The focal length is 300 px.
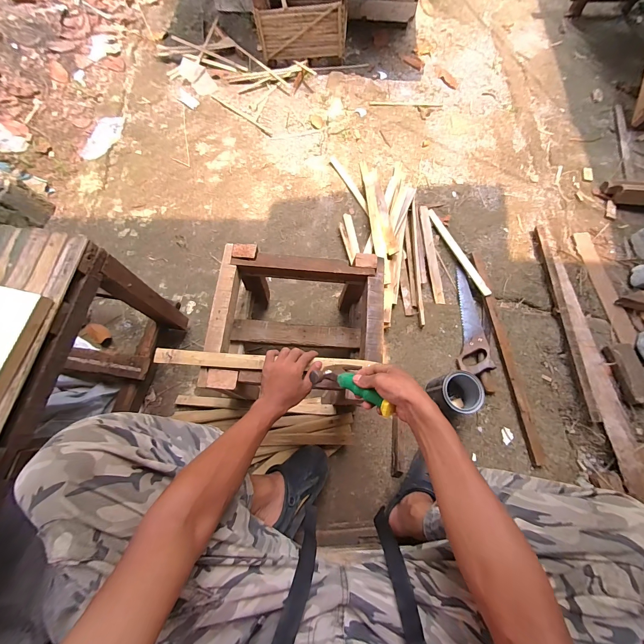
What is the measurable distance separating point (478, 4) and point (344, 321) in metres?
1.858

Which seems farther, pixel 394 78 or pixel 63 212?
pixel 394 78

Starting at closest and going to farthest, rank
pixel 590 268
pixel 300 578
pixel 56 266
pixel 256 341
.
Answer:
pixel 300 578 → pixel 56 266 → pixel 256 341 → pixel 590 268

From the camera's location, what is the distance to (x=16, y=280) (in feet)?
1.586

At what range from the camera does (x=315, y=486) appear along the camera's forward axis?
0.734 metres

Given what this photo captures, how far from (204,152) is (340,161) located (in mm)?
544

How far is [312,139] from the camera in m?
1.257

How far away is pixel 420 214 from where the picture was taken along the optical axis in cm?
111.4

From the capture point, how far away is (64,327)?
488 millimetres

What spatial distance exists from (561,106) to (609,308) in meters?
0.936

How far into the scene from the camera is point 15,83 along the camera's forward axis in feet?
4.248

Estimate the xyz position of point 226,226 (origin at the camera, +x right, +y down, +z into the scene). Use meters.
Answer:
(-0.343, -0.346, 1.099)

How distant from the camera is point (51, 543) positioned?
0.309 metres

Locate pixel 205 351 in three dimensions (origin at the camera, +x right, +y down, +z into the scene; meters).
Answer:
(-0.242, 0.061, 0.634)

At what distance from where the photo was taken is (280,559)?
41.5 cm

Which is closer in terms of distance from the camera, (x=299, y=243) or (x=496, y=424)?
(x=496, y=424)

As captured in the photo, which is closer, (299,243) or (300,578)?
(300,578)

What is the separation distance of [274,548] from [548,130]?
174.4 cm

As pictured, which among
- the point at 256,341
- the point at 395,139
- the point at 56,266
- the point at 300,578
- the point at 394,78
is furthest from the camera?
the point at 394,78

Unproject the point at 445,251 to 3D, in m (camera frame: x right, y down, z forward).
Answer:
(0.445, -0.255, 1.096)

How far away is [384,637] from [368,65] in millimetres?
1888

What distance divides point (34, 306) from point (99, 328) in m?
0.580

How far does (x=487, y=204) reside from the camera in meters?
1.157
